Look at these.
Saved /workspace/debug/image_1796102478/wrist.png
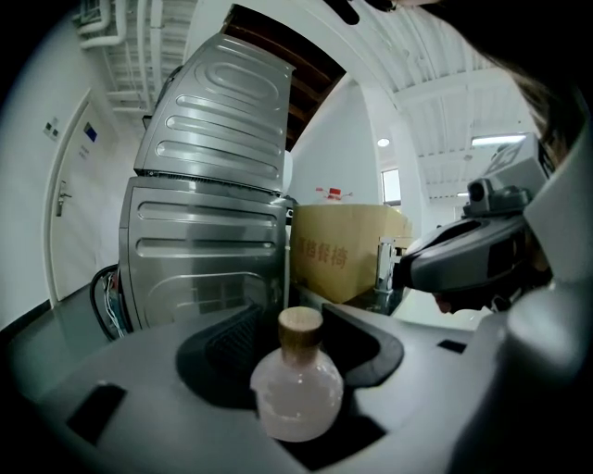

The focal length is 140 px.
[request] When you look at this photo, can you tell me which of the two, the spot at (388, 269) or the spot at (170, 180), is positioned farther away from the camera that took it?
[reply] The spot at (388, 269)
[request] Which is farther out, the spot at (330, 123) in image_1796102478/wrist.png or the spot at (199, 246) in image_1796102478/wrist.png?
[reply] The spot at (330, 123) in image_1796102478/wrist.png
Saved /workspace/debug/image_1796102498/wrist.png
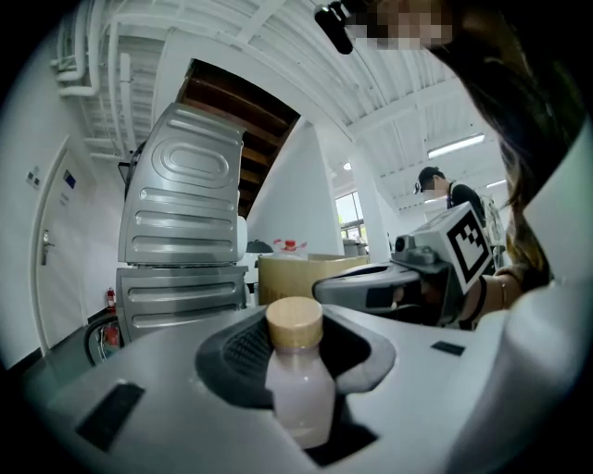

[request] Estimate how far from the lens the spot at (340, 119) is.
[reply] 138.7 cm
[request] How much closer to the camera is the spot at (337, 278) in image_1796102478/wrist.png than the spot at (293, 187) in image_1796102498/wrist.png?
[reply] 96.6 cm
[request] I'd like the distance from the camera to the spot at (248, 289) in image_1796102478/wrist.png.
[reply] 41.4 cm
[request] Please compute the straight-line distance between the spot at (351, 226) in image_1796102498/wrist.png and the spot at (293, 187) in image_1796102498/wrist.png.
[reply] 379.9 cm
